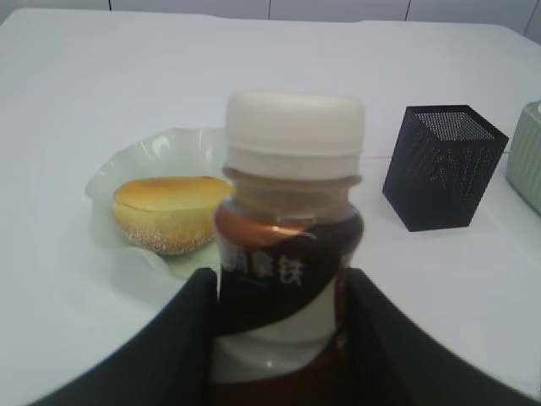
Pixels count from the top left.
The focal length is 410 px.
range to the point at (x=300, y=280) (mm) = 90
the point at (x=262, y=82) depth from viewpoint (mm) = 713
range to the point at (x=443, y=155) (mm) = 388
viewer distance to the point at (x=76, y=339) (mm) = 315
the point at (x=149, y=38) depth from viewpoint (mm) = 832
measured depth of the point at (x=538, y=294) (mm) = 386
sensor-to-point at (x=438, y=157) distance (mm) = 389
